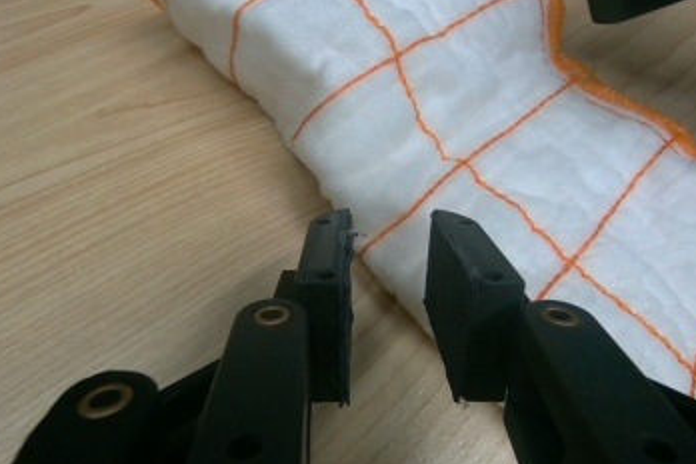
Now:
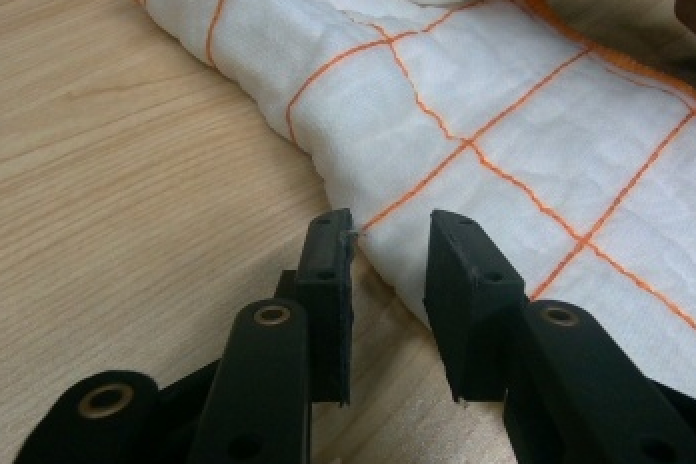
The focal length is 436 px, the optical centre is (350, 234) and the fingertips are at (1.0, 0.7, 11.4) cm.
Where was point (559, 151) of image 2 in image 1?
[548, 175]
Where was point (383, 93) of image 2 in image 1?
[388, 111]
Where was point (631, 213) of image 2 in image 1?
[612, 238]
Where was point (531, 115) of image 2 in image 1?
[520, 142]
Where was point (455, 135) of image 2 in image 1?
[450, 156]
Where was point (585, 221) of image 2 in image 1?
[572, 243]
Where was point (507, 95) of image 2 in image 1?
[498, 123]
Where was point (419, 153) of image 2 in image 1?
[415, 172]
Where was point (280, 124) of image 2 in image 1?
[293, 140]
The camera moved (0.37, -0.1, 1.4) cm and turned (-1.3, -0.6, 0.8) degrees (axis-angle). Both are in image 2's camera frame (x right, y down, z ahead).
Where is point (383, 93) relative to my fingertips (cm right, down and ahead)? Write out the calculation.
Same point in image 1: (388, 111)
Lens distortion: small
With the camera's turn undone = (388, 111) rotated by (1.3, 0.6, -0.8) degrees = (391, 100)
Parallax in x = 391 − 383 = 8 px, too small to triangulate
Depth by eye ≈ 12.9 cm
Right of the camera = (x − centre x) × depth ÷ focal length = (383 − 350) × 12.9 ÷ 436 = 1.0 cm
Down from the camera = (y − centre y) × depth ÷ focal length = (93 − 234) × 12.9 ÷ 436 = -4.2 cm
From the fingertips = (right, down, depth) − fingertips = (1.0, -4.2, 12.9) − (1.0, 0.7, 11.4) = (0.0, -4.9, 1.5) cm
Would the fingertips close on that exact spot? no
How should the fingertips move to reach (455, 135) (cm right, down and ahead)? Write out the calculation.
Same point in image 1: (450, 156)
Lens distortion: small
With the camera's turn undone = (450, 156) rotated by (1.3, 0.6, -0.8) degrees = (454, 144)
Parallax in y = 144 − 135 = 9 px, too small to triangulate
Depth by eye ≈ 13.6 cm
Right of the camera = (x − centre x) × depth ÷ focal length = (455 − 350) × 13.6 ÷ 436 = 3.3 cm
Down from the camera = (y − centre y) × depth ÷ focal length = (135 − 234) × 13.6 ÷ 436 = -3.1 cm
From the fingertips = (right, down, depth) − fingertips = (3.3, -3.1, 13.6) − (1.0, 0.7, 11.4) = (2.3, -3.8, 2.2) cm
Would the fingertips close on that exact spot? no
